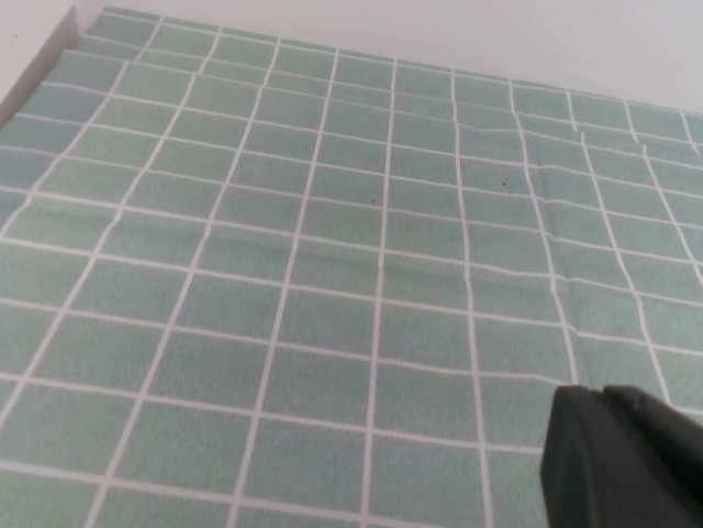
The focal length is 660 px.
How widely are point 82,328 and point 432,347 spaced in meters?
0.183

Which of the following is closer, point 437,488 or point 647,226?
point 437,488

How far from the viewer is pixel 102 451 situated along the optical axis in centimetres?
29.1

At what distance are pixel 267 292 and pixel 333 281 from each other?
41 millimetres

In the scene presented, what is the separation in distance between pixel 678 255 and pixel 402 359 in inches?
9.20

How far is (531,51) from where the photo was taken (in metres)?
0.628

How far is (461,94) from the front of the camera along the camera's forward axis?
1.983 ft

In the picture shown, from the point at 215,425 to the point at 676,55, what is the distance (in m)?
0.543

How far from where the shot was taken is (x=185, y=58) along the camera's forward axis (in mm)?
587

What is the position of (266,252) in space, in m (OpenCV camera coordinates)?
(-0.048, -0.012, 0.404)

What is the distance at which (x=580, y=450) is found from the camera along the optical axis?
0.096 metres

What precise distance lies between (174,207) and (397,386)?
0.188 m

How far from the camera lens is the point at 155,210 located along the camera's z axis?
419mm

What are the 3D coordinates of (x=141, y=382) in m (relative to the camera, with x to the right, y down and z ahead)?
(-0.097, 0.052, 0.320)

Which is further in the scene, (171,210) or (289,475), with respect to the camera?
(171,210)

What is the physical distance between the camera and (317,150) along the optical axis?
0.500 meters

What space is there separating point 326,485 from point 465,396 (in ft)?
0.298

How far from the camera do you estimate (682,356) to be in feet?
1.275

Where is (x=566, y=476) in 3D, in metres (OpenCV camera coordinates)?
(0.035, 0.032, 0.106)

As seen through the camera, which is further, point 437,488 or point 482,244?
point 482,244

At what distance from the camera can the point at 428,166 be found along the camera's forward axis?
0.503 metres
